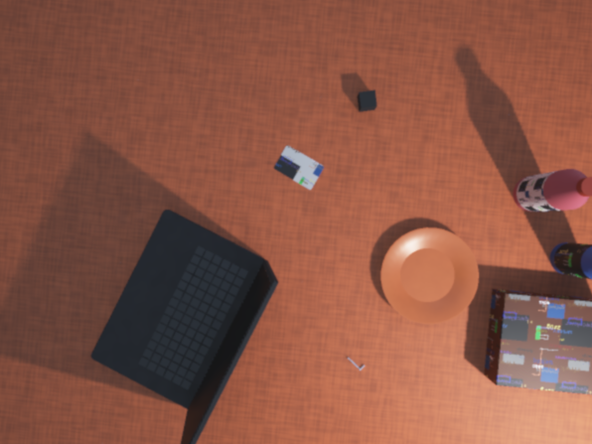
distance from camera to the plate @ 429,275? ~0.881 meters
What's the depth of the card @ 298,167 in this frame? ~0.886 meters
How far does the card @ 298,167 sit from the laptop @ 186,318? ~0.371 meters
